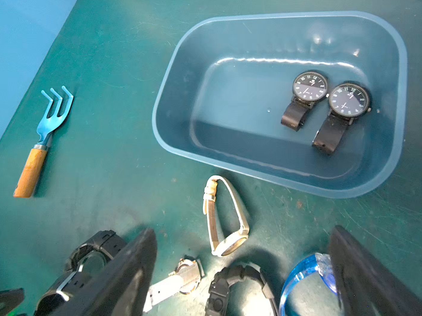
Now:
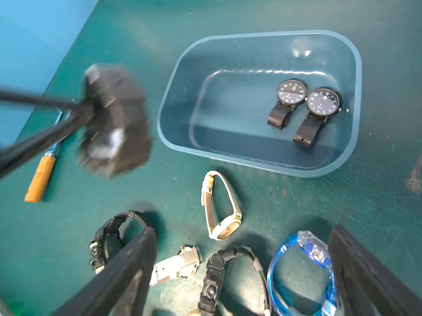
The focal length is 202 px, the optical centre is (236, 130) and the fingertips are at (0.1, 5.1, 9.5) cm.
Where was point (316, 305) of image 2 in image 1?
out of view
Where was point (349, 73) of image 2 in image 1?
[382, 65]
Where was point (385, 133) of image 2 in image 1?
out of view
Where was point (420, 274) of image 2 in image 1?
out of view
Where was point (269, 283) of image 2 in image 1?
[281, 312]
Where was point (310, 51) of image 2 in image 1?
[335, 37]
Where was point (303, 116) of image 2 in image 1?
[323, 115]
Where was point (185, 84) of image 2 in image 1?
[185, 73]
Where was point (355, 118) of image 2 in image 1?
[398, 123]
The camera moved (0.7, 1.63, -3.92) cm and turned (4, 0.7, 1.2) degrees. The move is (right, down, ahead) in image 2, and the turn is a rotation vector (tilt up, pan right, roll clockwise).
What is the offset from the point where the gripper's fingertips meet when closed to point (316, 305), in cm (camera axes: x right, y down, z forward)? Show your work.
Same point in image 1: out of view, so can't triangulate
Depth by eye ≈ 20.8 cm
Right of the camera ≈ 8.3 cm
Down from the camera ≈ 16.9 cm
Offset = (right, down, depth) − fingertips = (8.3, 16.9, 20.8) − (0.1, 5.1, 9.5) = (8.2, 11.8, 11.3) cm
Between the fingers? no
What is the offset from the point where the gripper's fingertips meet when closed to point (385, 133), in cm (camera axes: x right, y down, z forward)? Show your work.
Same point in image 1: out of view, so can't triangulate
Depth by eye ≈ 24.2 cm
Right of the camera ≈ 18.0 cm
Down from the camera ≈ 0.4 cm
Offset = (right, down, depth) − fingertips = (18.0, 0.4, 24.2) − (0.1, 5.1, 9.5) = (17.9, -4.7, 14.7) cm
Between the fingers? no
